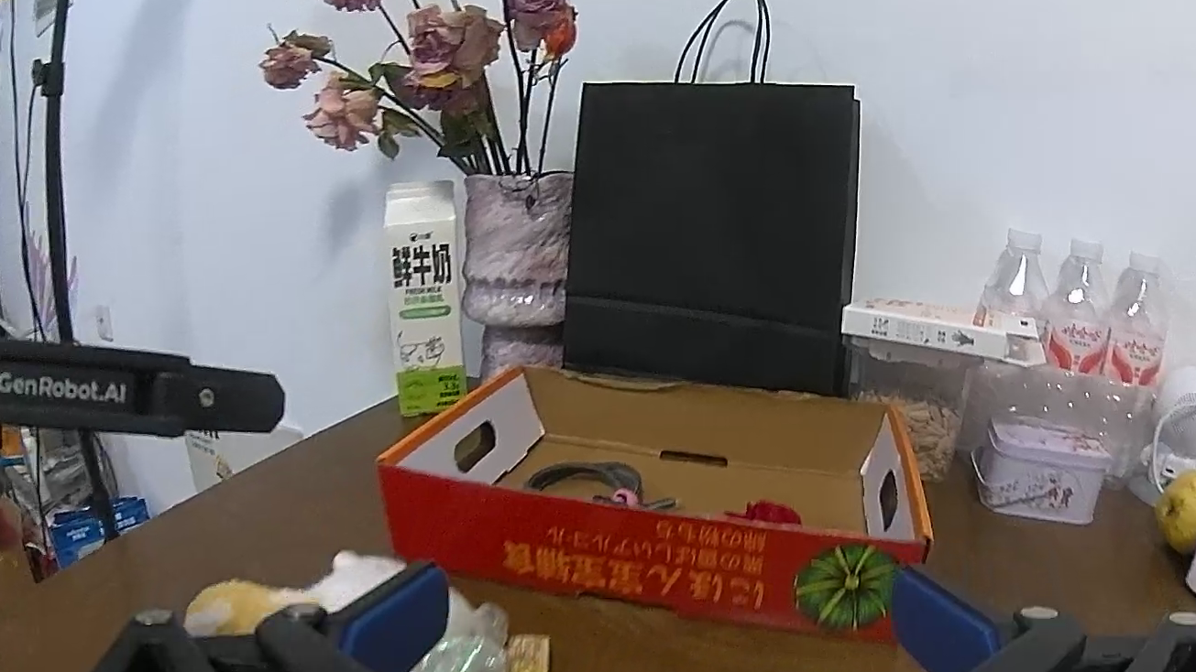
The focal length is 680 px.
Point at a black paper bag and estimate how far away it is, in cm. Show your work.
Position in the image: (714, 196)
Opposite edges: (704, 382), (721, 85)
Apparent size = √((721 − 704)² + (382 − 85)²) = 297 px
Real size ≈ 25.7 cm
Distance from the camera = focal length × real size ÷ apparent size = 680 × 25.7 ÷ 297 = 58.8 cm
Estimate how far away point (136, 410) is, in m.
0.138
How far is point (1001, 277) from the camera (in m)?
0.570
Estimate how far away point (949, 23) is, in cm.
52.4
